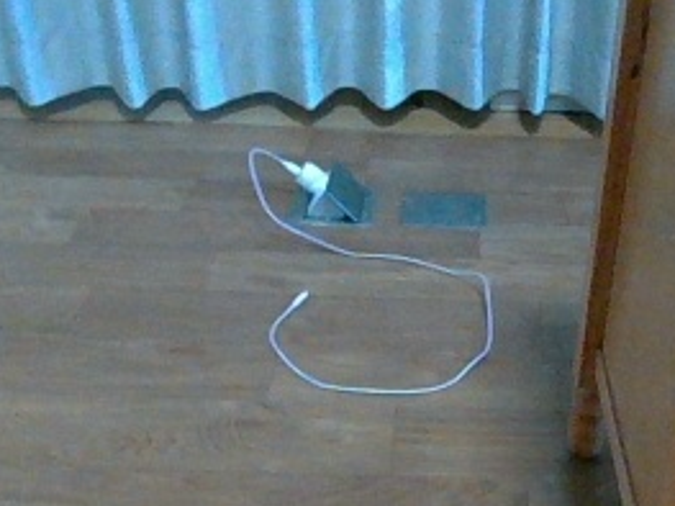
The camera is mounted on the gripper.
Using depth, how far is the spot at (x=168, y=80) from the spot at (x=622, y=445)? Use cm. 122.9 centimetres.
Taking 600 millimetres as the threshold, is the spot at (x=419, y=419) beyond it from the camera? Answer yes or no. Yes.
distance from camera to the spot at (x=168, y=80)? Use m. 1.791 metres.
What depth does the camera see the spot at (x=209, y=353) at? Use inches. 44.7 inches.
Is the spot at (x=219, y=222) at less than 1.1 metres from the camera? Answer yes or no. No.
